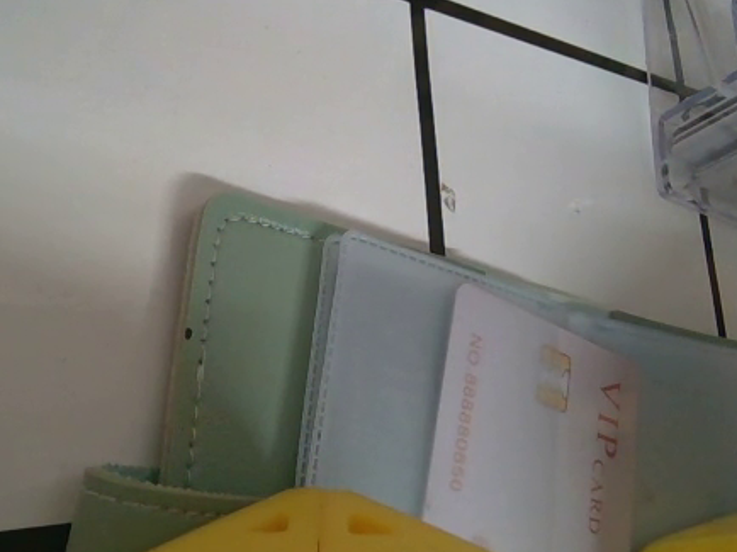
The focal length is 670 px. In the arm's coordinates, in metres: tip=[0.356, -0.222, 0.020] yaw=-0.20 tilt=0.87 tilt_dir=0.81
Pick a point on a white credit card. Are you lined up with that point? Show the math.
White credit card: pixel (528, 483)
Going straight down, the gripper lands at: (275, 515)
Offset right in the picture ~ 0.046 m
Offset up in the picture ~ 0.004 m
Picture right, in the arm's axes = (cos(yaw), sin(yaw)) = (cos(-0.20), sin(-0.20)) = (0.980, -0.199)
Picture up, in the arm's axes = (-sin(yaw), cos(yaw)) = (0.199, 0.980)
Move = offset right * picture right + offset up * picture up = 0.046 * (0.980, -0.199) + 0.004 * (0.199, 0.980) = (0.046, -0.005) m
New position = tip + move = (0.356, -0.222) + (0.046, -0.005) = (0.402, -0.227) m
Length of the move = sqrt(0.046**2 + (-0.005)**2) = 0.046 m
Lined up (within 0.02 m)? 0.046 >= 0.02, so no
